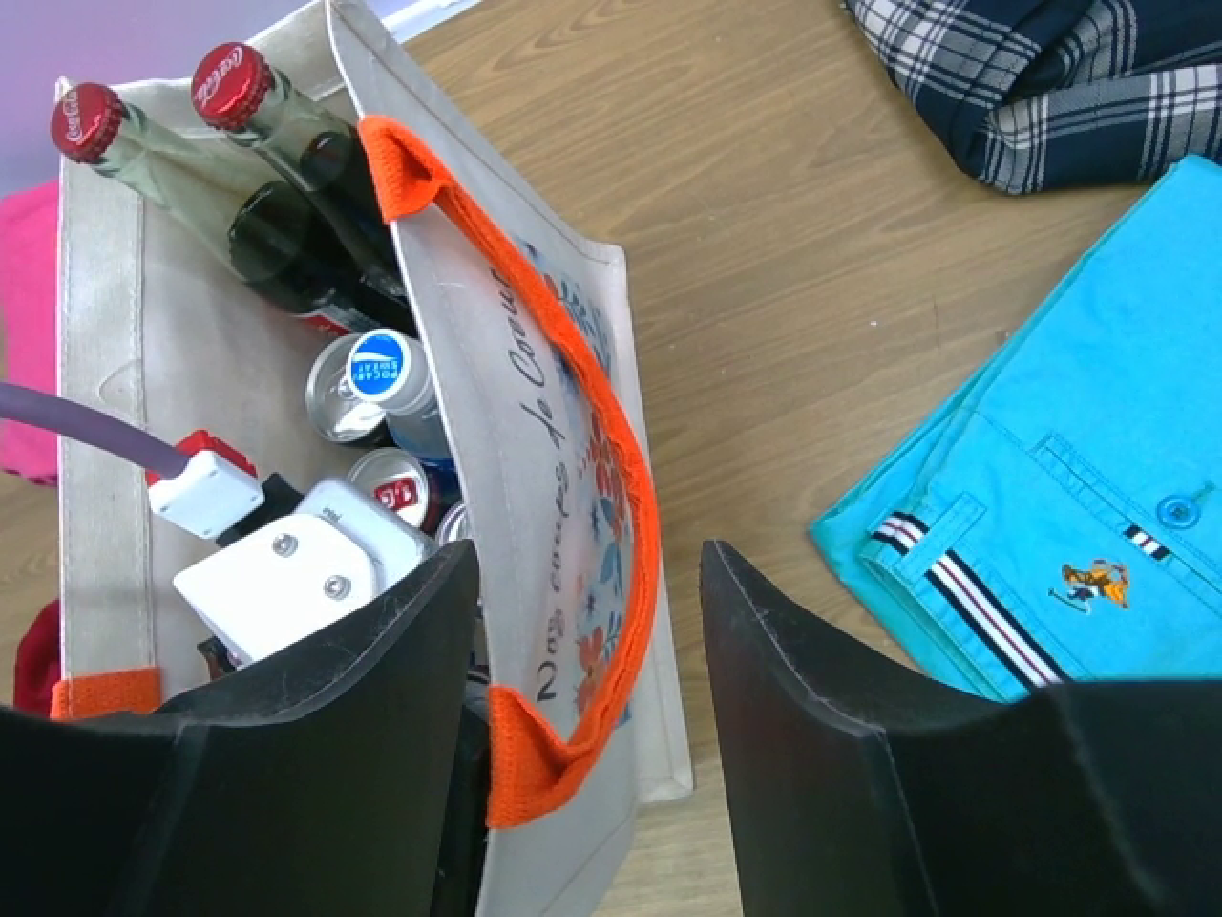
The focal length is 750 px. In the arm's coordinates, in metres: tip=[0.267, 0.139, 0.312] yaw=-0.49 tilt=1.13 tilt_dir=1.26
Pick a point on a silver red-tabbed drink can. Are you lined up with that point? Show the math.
Silver red-tabbed drink can: at (417, 491)
Where the gripper would land if lowered straight down: (797, 608)
Error right in the picture ≈ -0.156 m
Error up in the picture ≈ 0.055 m
Picture right, in the arm's axes = (cos(yaw), sin(yaw)) = (cos(-0.49), sin(-0.49)) = (0.882, -0.471)
Picture up, in the arm's axes = (-sin(yaw), cos(yaw)) = (0.471, 0.882)
Move = error right × picture right + error up × picture up = -0.156 × (0.882, -0.471) + 0.055 × (0.471, 0.882) = (-0.112, 0.122) m
Target = tip + move = (0.267, 0.139) + (-0.112, 0.122) = (0.155, 0.261) m
Length of the move = √((-0.112)² + 0.122²) = 0.166 m
Lined up (within 0.02 m)? 0.166 ≥ 0.02, so no
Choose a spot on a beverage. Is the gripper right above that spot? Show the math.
Beverage: at (350, 421)
Where the gripper would land if lowered straight down: (797, 608)
Error right in the picture ≈ -0.187 m
Error up in the picture ≈ 0.089 m
Picture right, in the arm's axes = (cos(yaw), sin(yaw)) = (cos(-0.49), sin(-0.49)) = (0.882, -0.471)
Picture up, in the arm's axes = (-sin(yaw), cos(yaw)) = (0.471, 0.882)
Move = error right × picture right + error up × picture up = -0.187 × (0.882, -0.471) + 0.089 × (0.471, 0.882) = (-0.123, 0.167) m
Target = tip + move = (0.267, 0.139) + (-0.123, 0.167) = (0.144, 0.306) m
Length of the move = √((-0.123)² + 0.167²) = 0.207 m
Lined up (within 0.02 m)? 0.207 ≥ 0.02, so no
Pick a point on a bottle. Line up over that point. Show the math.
Bottle: at (256, 224)
Where the gripper would land if lowered straight down: (797, 608)
Error right in the picture ≈ -0.192 m
Error up in the picture ≈ 0.163 m
Picture right, in the arm's axes = (cos(yaw), sin(yaw)) = (cos(-0.49), sin(-0.49)) = (0.882, -0.471)
Picture up, in the arm's axes = (-sin(yaw), cos(yaw)) = (0.471, 0.882)
Move = error right × picture right + error up × picture up = -0.192 × (0.882, -0.471) + 0.163 × (0.471, 0.882) = (-0.093, 0.234) m
Target = tip + move = (0.267, 0.139) + (-0.093, 0.234) = (0.174, 0.373) m
Length of the move = √((-0.093)² + 0.234²) = 0.252 m
Lined up already (within 0.02 m)? 0.252 ≥ 0.02, so no
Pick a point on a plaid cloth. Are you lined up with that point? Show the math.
Plaid cloth: at (1045, 94)
Where the gripper would land if lowered straight down: (797, 608)
Error right in the picture ≈ 0.154 m
Error up in the picture ≈ 0.264 m
Picture right, in the arm's axes = (cos(yaw), sin(yaw)) = (cos(-0.49), sin(-0.49)) = (0.882, -0.471)
Picture up, in the arm's axes = (-sin(yaw), cos(yaw)) = (0.471, 0.882)
Move = error right × picture right + error up × picture up = 0.154 × (0.882, -0.471) + 0.264 × (0.471, 0.882) = (0.260, 0.160) m
Target = tip + move = (0.267, 0.139) + (0.260, 0.160) = (0.527, 0.299) m
Length of the move = √(0.260² + 0.160²) = 0.305 m
Lined up (within 0.02 m)? 0.305 ≥ 0.02, so no
